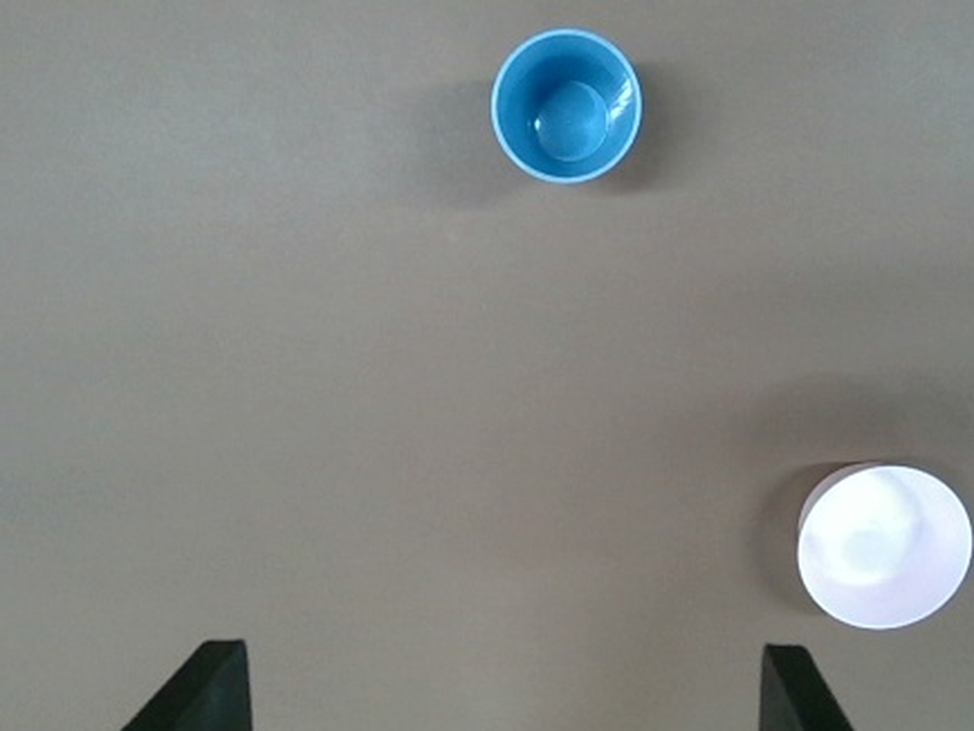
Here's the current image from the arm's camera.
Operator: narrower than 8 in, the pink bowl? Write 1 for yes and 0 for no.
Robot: 1
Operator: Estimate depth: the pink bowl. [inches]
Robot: 24.7
